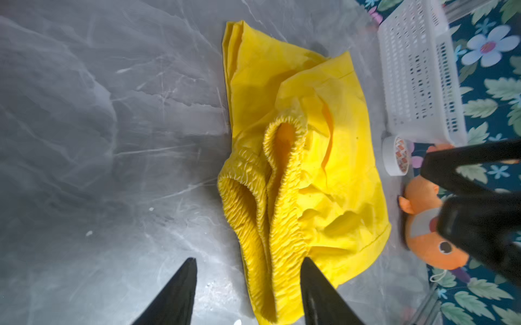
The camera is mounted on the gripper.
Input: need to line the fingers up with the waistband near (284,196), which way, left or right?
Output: Right
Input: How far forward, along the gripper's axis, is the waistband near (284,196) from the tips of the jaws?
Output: 5.7 cm
